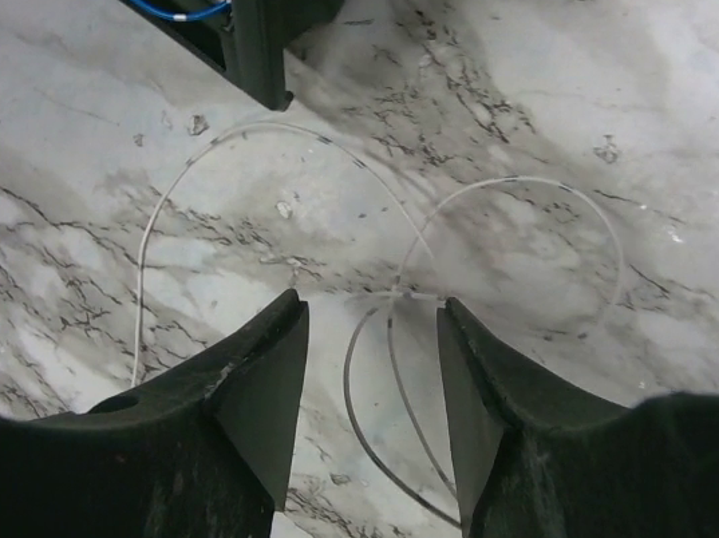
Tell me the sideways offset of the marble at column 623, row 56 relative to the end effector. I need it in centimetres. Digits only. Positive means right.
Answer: 6.9
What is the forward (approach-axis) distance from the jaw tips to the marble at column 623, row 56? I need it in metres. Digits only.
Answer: 0.047
